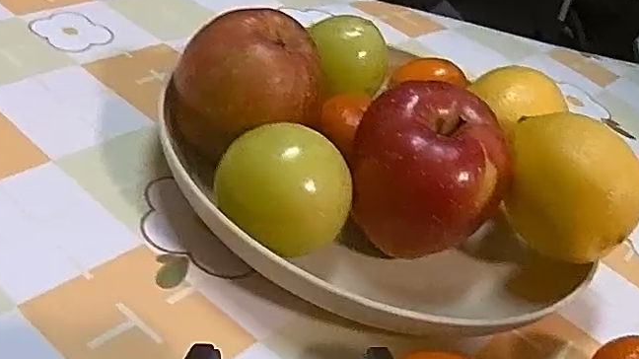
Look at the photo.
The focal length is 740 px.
<question>In a horizontally flipped copy of this image, which side of the green apple at 281,179 would the large yellow citrus fruit at 577,196 be on, left or right?</question>
<answer>left</answer>
<question>If the picture were reflected across its vertical centre line, is the large yellow citrus fruit at 577,196 then to the right or left of the green apple at 281,179?</question>
<answer>left</answer>
